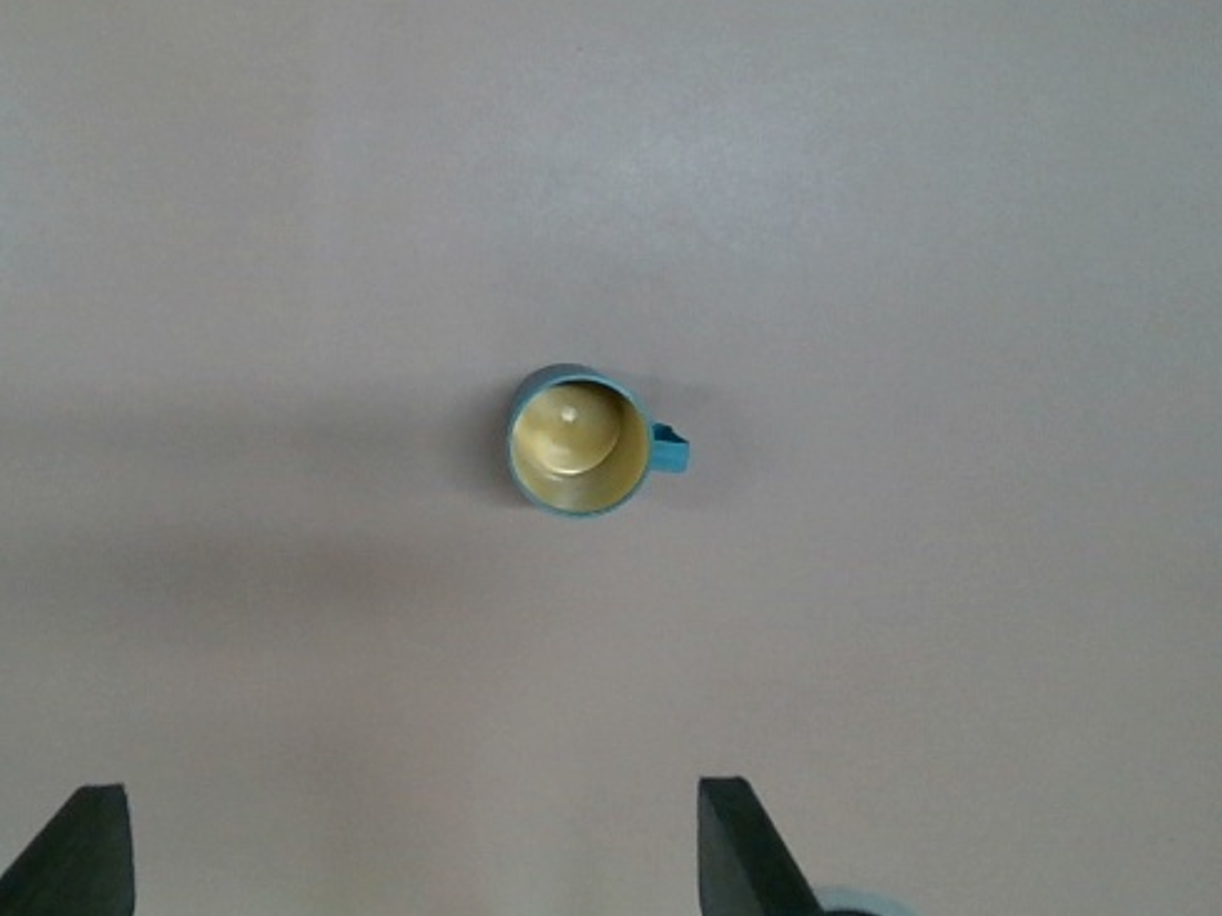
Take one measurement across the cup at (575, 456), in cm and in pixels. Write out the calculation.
Real size ~ 9.1 cm
Edges: (535, 501), (632, 395)
Apparent size = sqrt((632 - 535)**2 + (501 - 395)**2) = 144 px
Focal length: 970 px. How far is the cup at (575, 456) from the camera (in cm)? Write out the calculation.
Distance = focal length * real size / apparent size = 970 * 9.1 / 144 = 61.3 cm
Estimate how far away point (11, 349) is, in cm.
63.2
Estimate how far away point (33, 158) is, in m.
0.610
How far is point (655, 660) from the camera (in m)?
0.656
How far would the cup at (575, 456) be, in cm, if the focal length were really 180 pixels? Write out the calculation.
Distance = focal length * real size / apparent size = 180 * 9.1 / 144 = 11.4 cm
